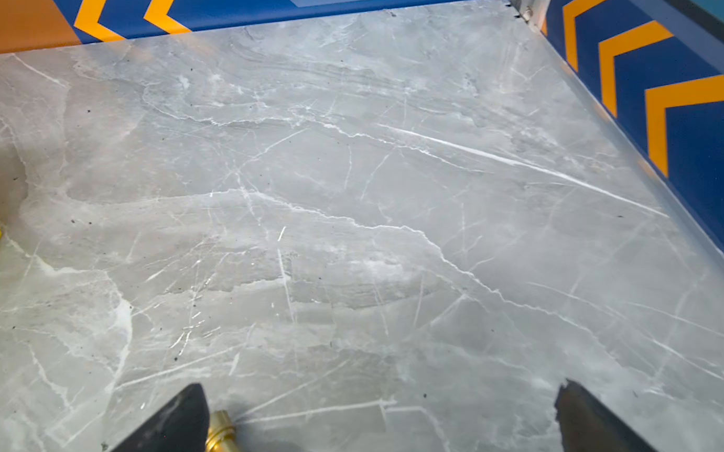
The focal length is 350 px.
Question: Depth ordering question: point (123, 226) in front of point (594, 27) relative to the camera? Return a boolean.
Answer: True

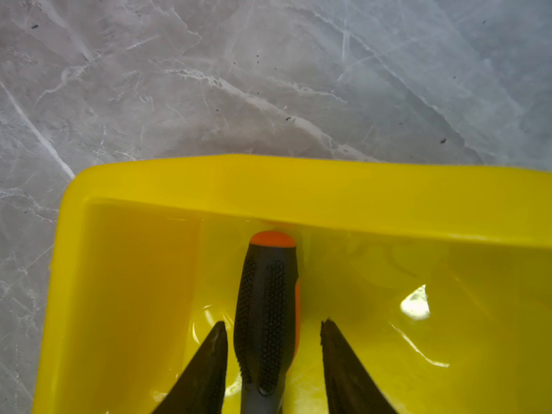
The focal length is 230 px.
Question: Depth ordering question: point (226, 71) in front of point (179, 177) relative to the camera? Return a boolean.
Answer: False

